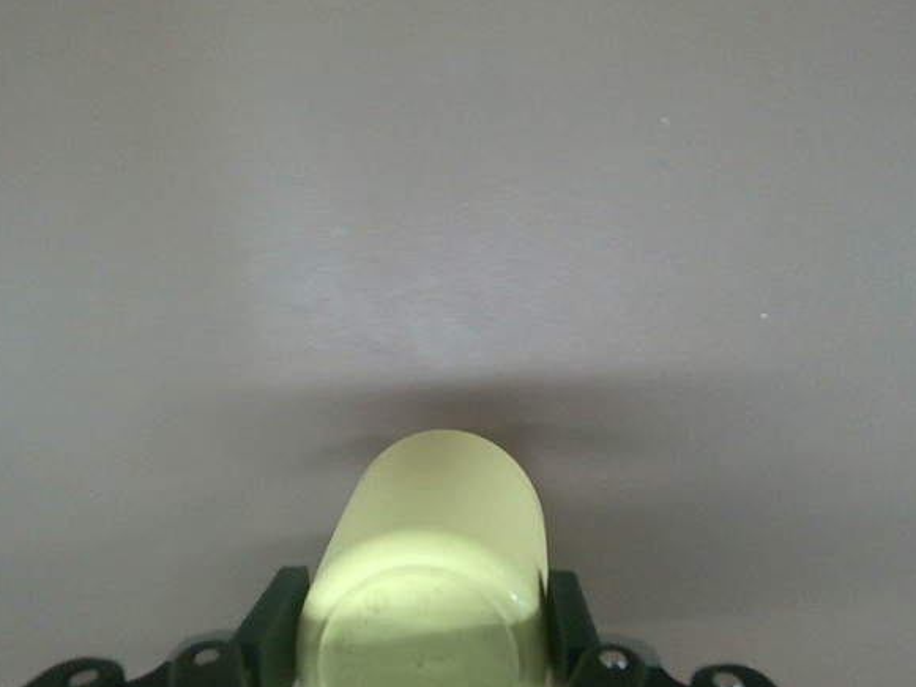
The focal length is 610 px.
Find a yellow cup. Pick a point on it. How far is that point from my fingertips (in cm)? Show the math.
Where the fingertips would meet: pixel (432, 601), depth ≈ 16.4 cm
Yellow cup: pixel (421, 643), depth ≈ 12.8 cm
Ahead = object depth − fingertip depth = 12.8 − 16.4 = -3.6 cm
Right of the fingertips ≈ 0.0 cm
Down from the fingertips ≈ -0.4 cm
Total distance = √(ahead² + right² + down²) = √((-3.6)² + 0.0² + (-0.4)²) = 3.6 cm
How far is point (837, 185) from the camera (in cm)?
22.9
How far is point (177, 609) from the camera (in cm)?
24.0
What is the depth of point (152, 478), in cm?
23.8
